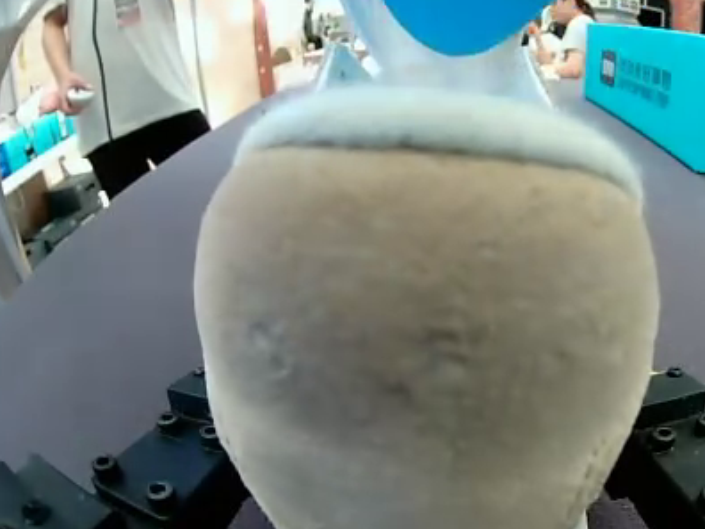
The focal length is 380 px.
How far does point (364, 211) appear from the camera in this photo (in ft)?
0.150

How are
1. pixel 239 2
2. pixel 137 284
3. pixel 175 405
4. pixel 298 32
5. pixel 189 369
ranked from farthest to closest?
pixel 298 32 > pixel 239 2 > pixel 137 284 > pixel 189 369 > pixel 175 405

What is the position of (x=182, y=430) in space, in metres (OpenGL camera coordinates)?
(-0.042, -0.039, -0.076)

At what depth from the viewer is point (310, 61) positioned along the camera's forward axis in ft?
7.509

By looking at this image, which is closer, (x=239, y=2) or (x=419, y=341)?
(x=419, y=341)

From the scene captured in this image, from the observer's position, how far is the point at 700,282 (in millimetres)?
144

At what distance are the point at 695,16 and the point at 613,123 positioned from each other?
641.5 centimetres

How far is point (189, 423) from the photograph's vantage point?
0.259 ft

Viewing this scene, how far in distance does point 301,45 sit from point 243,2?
0.980 metres

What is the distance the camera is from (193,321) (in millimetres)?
198

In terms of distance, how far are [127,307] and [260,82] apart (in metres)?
4.775

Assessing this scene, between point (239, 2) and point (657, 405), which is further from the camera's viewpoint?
point (239, 2)

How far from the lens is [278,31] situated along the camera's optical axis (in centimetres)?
403.8

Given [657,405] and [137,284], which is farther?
[137,284]

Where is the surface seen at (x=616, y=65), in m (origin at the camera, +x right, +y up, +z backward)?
(0.362, 0.278, -0.374)

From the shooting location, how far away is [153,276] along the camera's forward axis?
24.1 centimetres

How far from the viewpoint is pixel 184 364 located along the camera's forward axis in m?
0.172

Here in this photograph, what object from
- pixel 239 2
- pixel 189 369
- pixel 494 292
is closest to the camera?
pixel 494 292

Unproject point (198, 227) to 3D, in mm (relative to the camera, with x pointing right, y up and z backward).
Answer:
(-129, 27, -292)

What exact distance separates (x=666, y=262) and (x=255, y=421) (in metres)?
0.228

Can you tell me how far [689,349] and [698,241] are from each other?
0.360 feet

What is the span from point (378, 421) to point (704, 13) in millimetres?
6967

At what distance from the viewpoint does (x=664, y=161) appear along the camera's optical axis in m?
0.274
